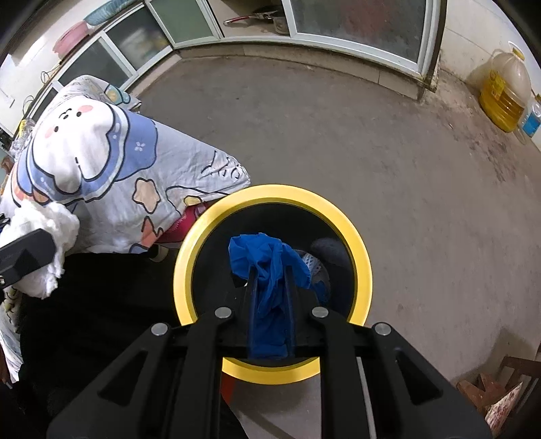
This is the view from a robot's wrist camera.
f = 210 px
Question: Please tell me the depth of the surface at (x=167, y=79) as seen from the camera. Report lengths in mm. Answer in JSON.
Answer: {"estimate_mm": 1125}

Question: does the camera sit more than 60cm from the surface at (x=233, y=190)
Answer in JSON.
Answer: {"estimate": false}

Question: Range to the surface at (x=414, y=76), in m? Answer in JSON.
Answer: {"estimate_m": 0.483}

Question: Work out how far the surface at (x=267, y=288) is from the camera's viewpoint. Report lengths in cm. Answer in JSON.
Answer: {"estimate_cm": 11.3}

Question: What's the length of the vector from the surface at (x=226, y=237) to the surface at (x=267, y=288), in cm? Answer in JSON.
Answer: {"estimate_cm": 23.6}

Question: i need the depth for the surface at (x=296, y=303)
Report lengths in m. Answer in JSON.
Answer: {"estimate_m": 0.090}

